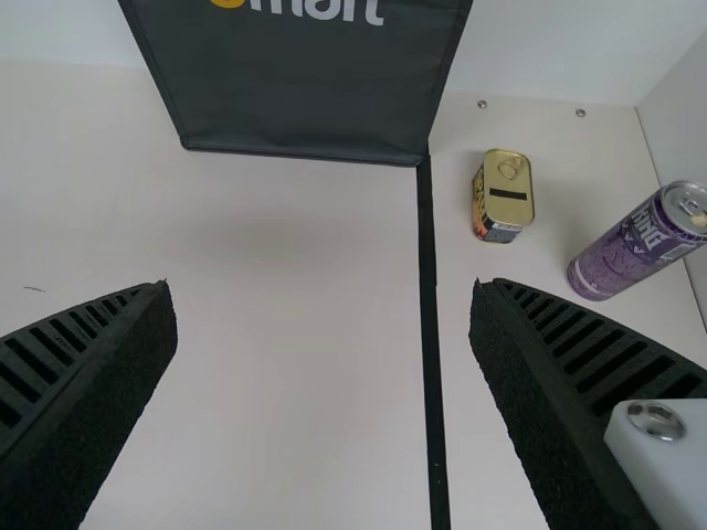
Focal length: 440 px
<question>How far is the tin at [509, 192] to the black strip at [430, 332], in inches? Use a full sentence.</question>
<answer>The real-world distance between the tin at [509, 192] and the black strip at [430, 332] is approximately 7.1 inches.</answer>
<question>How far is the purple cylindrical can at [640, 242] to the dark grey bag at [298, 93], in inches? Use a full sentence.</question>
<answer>The real-world distance between the purple cylindrical can at [640, 242] and the dark grey bag at [298, 93] is approximately 14.1 inches.</answer>
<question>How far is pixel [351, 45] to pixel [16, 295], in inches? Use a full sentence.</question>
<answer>The real-world distance between pixel [351, 45] and pixel [16, 295] is approximately 16.4 inches.</answer>
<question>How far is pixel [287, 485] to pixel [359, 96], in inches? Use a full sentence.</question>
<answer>The real-world distance between pixel [287, 485] and pixel [359, 96] is approximately 15.1 inches.</answer>
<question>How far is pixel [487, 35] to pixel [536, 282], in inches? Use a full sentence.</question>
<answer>The real-world distance between pixel [487, 35] and pixel [536, 282] is approximately 12.2 inches.</answer>
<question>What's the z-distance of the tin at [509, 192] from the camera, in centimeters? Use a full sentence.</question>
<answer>Relative to the camera, the tin at [509, 192] sits at a depth of 48.2 centimeters.</answer>
